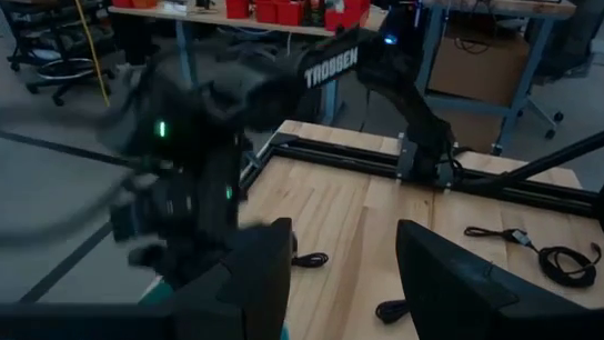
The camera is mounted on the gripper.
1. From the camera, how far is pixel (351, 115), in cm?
300.6 cm
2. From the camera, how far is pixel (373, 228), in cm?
70.6 cm
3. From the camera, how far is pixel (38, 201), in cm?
215.3 cm
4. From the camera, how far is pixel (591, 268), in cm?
61.0 cm
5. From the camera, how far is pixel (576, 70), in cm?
288.7 cm
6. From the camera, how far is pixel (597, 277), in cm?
61.1 cm
